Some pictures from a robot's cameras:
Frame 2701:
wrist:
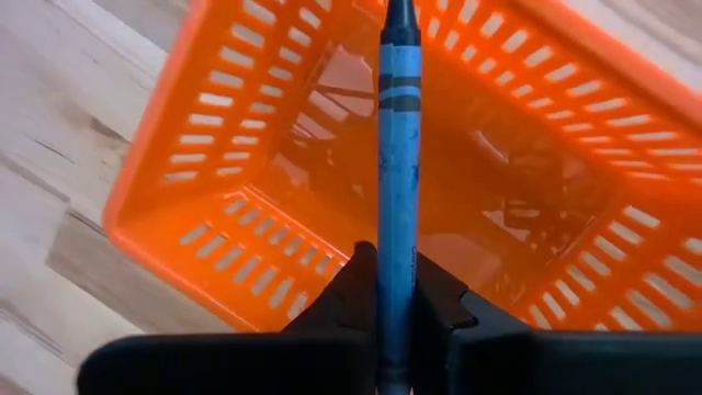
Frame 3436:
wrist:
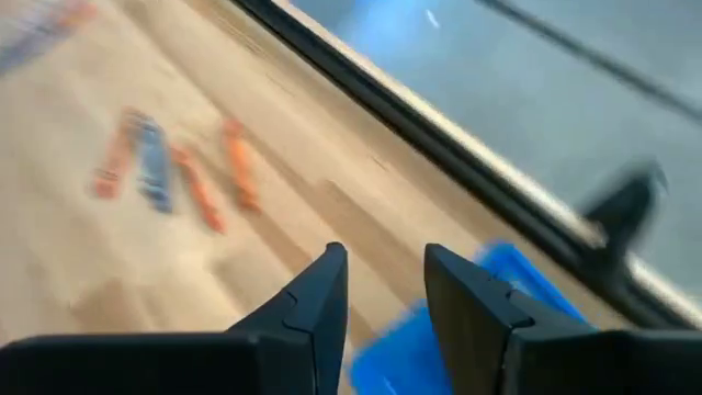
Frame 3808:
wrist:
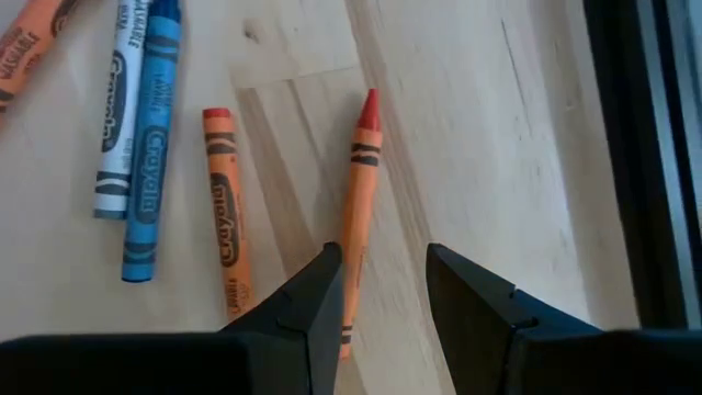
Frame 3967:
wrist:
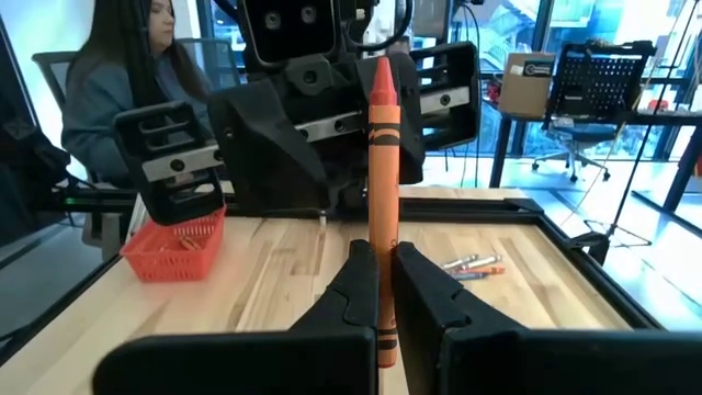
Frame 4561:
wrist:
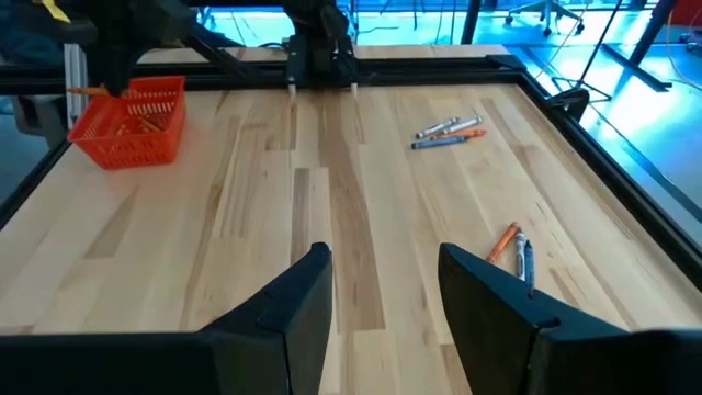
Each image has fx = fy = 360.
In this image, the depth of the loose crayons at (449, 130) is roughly 541mm.
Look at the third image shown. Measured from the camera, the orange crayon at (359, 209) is 118mm away.
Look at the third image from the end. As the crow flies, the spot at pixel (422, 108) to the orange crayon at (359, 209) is 44mm.
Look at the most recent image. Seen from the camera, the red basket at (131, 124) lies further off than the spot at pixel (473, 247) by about 140mm.
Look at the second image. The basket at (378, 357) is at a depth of 181mm.
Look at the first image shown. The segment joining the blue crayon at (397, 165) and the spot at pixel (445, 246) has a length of 85mm.
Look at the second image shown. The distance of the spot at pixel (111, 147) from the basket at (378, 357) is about 292mm.
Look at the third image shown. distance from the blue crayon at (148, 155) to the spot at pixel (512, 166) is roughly 126mm
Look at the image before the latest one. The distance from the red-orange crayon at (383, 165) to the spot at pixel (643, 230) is 3170mm.
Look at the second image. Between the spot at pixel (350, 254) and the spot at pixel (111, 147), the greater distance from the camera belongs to the spot at pixel (111, 147).
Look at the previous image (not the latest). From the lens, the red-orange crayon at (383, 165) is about 101mm away.
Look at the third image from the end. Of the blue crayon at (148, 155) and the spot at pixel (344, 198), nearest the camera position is the blue crayon at (148, 155).
